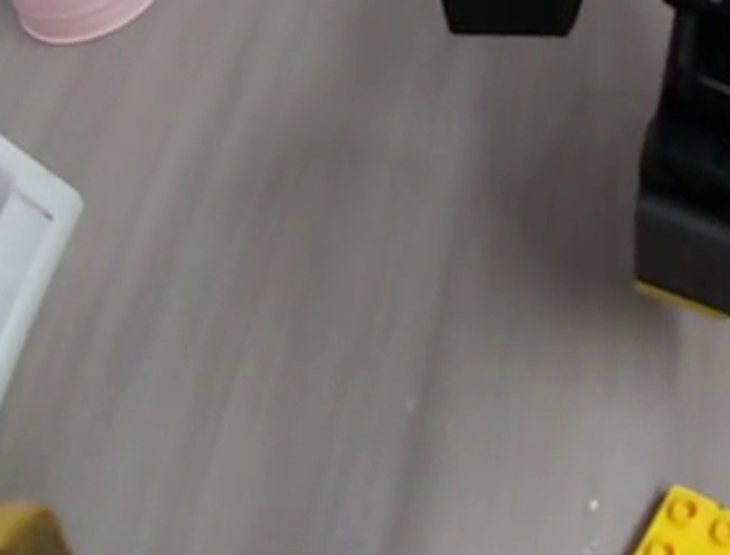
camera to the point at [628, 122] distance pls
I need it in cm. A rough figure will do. 35 centimetres.
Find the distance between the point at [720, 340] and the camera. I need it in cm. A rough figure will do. 29 centimetres.
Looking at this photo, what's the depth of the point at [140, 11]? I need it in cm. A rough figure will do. 42 centimetres.
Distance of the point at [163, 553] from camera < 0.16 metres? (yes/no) No.
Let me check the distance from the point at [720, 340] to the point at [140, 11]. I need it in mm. 321 millimetres.
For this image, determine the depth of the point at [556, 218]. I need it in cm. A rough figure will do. 33 centimetres.
